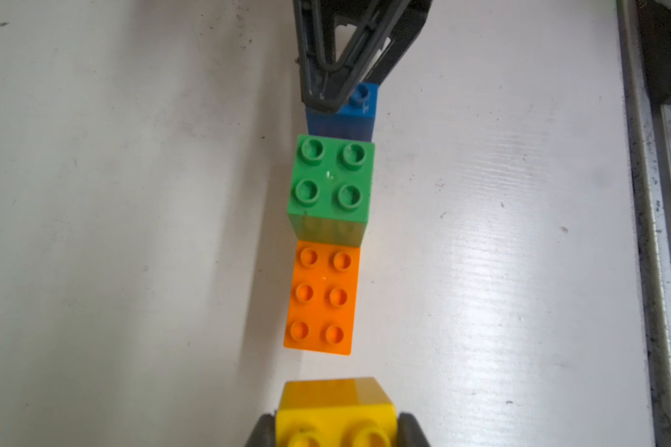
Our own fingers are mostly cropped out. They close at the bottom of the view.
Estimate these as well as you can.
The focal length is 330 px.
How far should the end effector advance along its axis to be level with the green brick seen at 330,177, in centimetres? Something like 7.0cm.
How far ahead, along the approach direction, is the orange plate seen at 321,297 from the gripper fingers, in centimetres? The orange plate seen at 321,297 is 6.2cm ahead.
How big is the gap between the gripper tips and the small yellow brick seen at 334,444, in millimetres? Estimated at 11mm.
